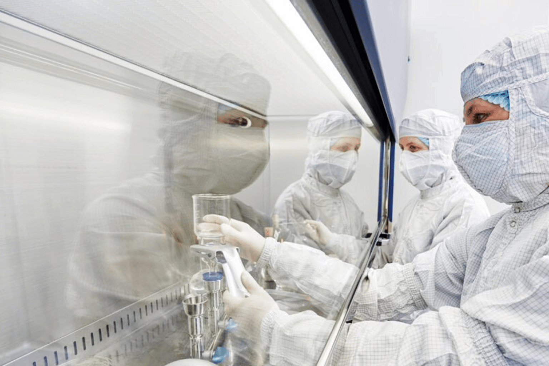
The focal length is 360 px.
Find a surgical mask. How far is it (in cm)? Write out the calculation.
Position in the image: (486, 157)
Edges: (482, 123), (490, 196)
Span in the image = sqrt((490 - 482)^2 + (196 - 123)^2) = 73 px
Real span: about 13.3 cm
Distance from the camera = focal length * real span / span in the image = 360 * 13.3 / 73 = 65.6 cm
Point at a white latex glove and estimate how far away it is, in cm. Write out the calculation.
Position in the image: (249, 308)
Edges: (247, 272), (250, 340)
Span in the image = sqrt((250 - 247)^2 + (340 - 272)^2) = 68 px
Real span: about 9.2 cm
Distance from the camera = focal length * real span / span in the image = 360 * 9.2 / 68 = 48.7 cm
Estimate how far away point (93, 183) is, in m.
0.372
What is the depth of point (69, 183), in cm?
35.7
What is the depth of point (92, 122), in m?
0.374
